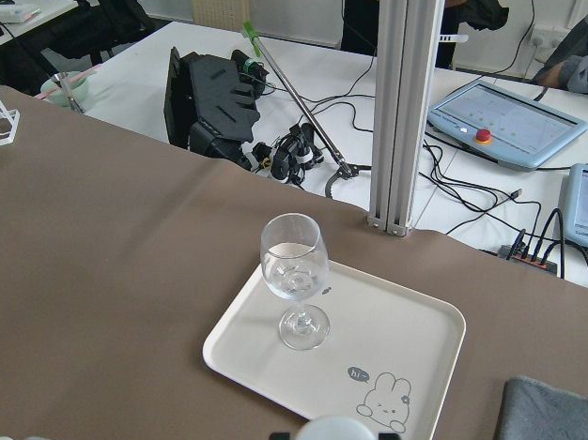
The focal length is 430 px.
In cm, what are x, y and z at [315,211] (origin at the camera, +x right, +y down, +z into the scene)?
(3.7, -1.5, 75.7)

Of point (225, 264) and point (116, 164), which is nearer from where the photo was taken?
point (225, 264)

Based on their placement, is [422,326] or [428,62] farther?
[422,326]

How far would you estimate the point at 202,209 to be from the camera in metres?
0.788

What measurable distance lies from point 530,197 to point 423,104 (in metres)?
0.484

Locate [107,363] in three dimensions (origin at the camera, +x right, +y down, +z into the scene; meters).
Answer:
(-0.256, 0.197, 0.597)

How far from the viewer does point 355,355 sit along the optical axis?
56.8 centimetres

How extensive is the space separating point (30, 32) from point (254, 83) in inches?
54.23

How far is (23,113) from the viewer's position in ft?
3.576

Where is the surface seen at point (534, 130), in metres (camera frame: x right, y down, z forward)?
(0.534, -0.198, 0.958)

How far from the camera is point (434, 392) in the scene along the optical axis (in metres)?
0.525

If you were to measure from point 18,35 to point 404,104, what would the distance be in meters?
1.912

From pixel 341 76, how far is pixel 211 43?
1.669 ft

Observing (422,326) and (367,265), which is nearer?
(422,326)

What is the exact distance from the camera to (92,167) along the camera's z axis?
0.906m

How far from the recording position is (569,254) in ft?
2.504

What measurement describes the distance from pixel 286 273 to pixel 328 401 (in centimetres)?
18.6

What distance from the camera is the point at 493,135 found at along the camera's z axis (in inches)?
37.91

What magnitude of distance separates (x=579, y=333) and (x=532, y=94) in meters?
0.752

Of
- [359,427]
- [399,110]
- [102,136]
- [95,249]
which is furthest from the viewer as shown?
[102,136]

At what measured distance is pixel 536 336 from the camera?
56.2 cm

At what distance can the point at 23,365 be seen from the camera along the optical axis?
608 mm

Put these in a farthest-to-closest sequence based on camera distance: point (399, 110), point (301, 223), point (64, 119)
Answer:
point (64, 119)
point (399, 110)
point (301, 223)
